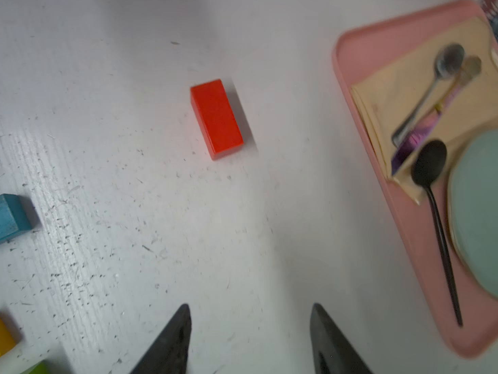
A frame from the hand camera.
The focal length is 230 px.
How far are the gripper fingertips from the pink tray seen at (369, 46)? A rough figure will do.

318mm

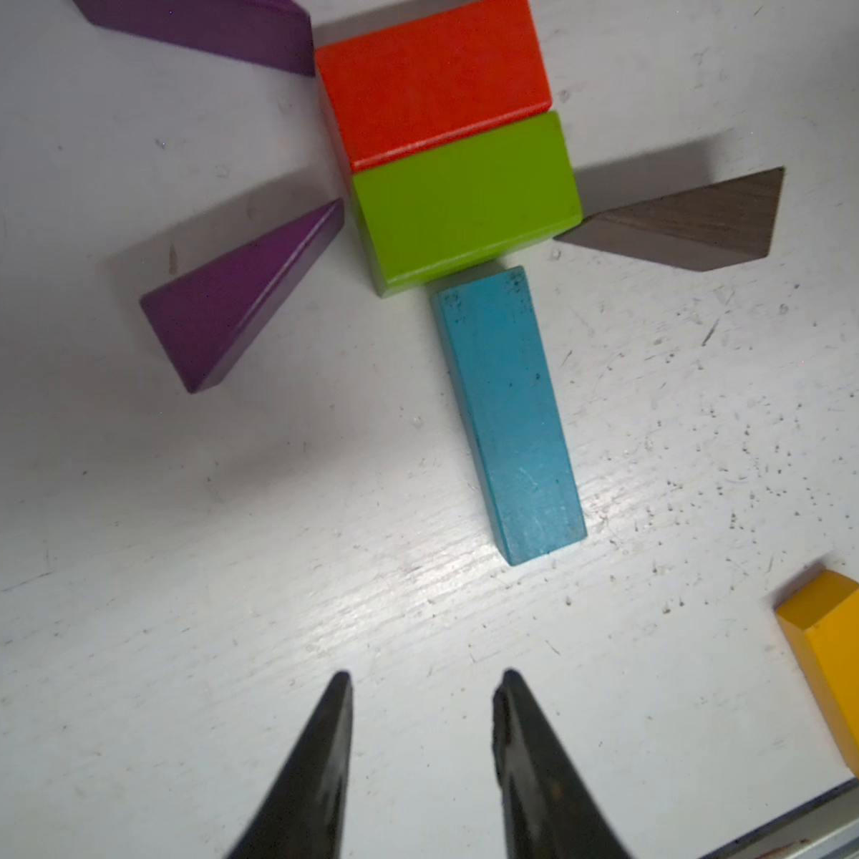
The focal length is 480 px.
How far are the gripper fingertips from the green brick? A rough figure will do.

114mm

